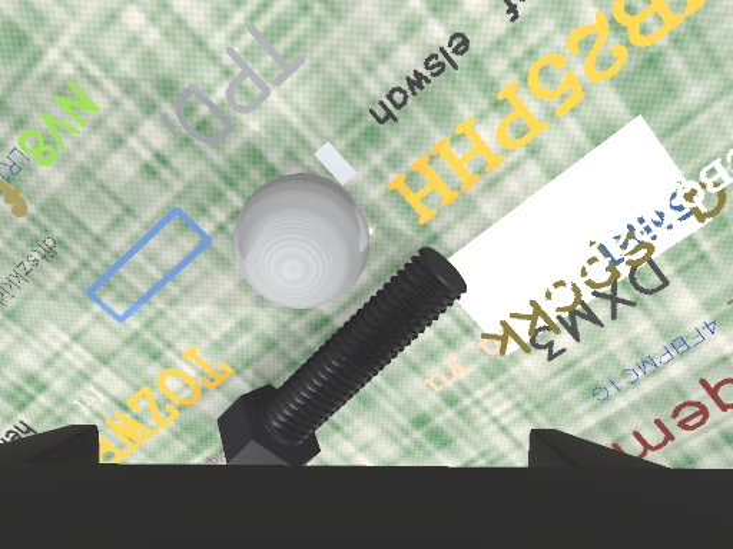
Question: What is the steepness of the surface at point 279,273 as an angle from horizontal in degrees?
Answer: 11 degrees.

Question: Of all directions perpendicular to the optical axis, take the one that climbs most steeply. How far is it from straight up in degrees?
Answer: 64 degrees.

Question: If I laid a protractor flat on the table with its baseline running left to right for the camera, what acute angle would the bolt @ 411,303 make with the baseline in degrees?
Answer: 49 degrees.

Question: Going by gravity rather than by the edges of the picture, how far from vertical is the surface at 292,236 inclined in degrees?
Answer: 65 degrees.

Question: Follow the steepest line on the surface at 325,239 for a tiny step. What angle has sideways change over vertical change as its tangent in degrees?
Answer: 54 degrees.

